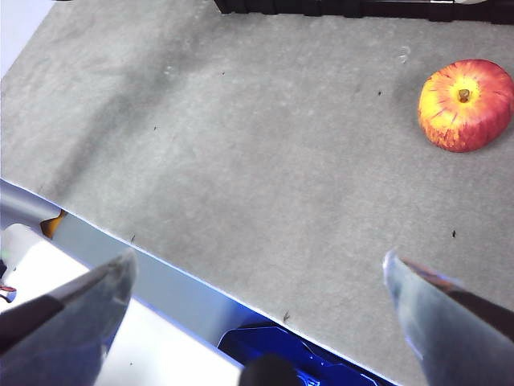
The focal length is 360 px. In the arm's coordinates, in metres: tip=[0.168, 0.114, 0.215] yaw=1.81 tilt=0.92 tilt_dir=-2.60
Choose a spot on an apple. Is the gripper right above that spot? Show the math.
Apple: pixel (465, 105)
Going straight down, the gripper lands at: (351, 334)
Offset right in the image: about 0.115 m
Offset up in the image: about 0.154 m
Image right, in the arm's axes = (cos(yaw), sin(yaw)) = (cos(1.81), sin(1.81)) = (-0.237, 0.972)
Image up, in the arm's axes = (-sin(yaw), cos(yaw)) = (-0.972, -0.237)
Move = offset right * image right + offset up * image up = 0.115 * (-0.237, 0.972) + 0.154 * (-0.972, -0.237) = (-0.177, 0.075) m
Target = tip + move = (0.168, 0.114) + (-0.177, 0.075) = (-0.009, 0.189) m
Length of the move = sqrt((-0.177)^2 + 0.075^2) = 0.192 m
Lined up (within 0.02 m)? 0.192 >= 0.02, so no
